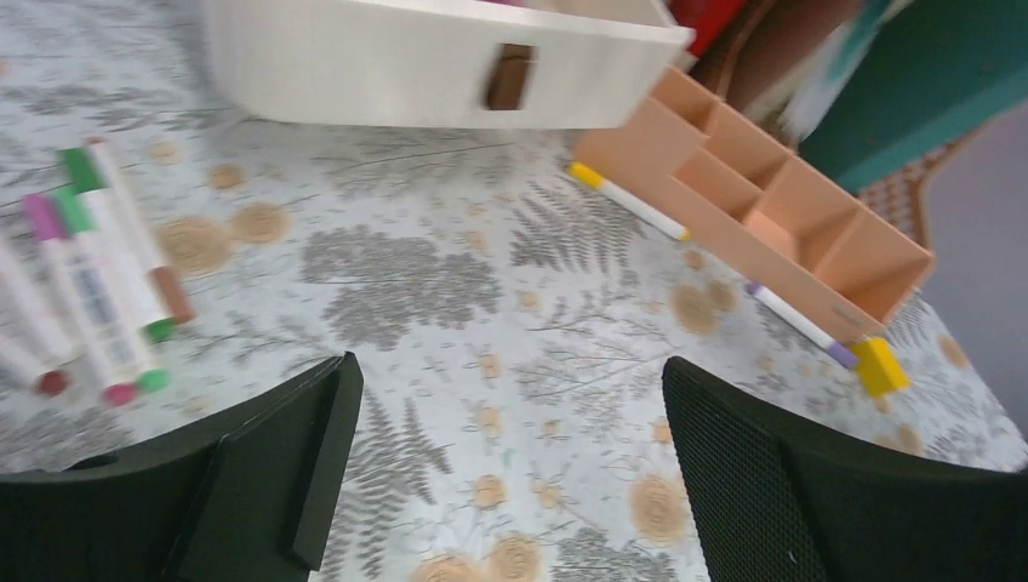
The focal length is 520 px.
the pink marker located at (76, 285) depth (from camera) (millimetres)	255
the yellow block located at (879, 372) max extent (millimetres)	49
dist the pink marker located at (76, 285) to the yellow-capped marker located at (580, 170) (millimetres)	352
